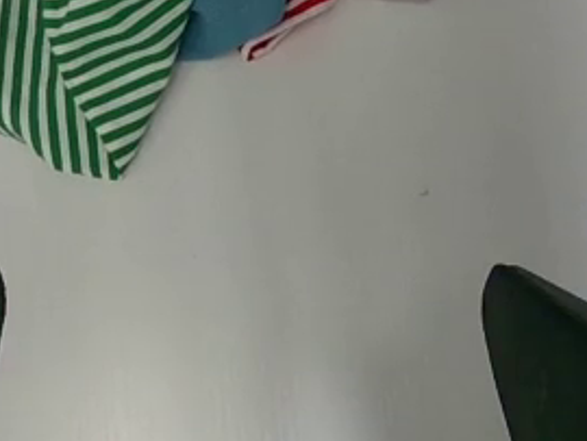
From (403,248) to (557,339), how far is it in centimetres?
29.7

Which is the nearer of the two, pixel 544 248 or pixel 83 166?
pixel 544 248

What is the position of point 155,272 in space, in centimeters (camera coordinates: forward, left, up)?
(43.5, 7.1, -2.6)

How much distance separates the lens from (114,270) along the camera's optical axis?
43.8 cm

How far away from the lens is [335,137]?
0.428 metres

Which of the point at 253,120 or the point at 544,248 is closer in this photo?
the point at 544,248

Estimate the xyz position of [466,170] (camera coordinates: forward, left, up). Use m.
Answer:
(0.416, -0.083, 0.024)

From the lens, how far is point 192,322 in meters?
0.428

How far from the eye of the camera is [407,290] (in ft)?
1.356

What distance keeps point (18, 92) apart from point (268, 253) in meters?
0.153

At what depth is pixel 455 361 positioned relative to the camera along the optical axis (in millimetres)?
406

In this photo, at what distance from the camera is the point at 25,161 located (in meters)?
0.454

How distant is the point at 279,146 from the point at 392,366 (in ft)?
0.397

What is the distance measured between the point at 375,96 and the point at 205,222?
10.7 cm

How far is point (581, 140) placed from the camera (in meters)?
0.409

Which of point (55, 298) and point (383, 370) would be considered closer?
point (383, 370)

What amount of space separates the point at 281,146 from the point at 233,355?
107 millimetres

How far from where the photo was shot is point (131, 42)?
0.416 meters

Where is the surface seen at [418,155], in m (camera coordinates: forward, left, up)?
(0.420, -0.061, 0.032)

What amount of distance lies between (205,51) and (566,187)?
19.0 cm

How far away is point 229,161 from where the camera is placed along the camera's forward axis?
0.435 meters
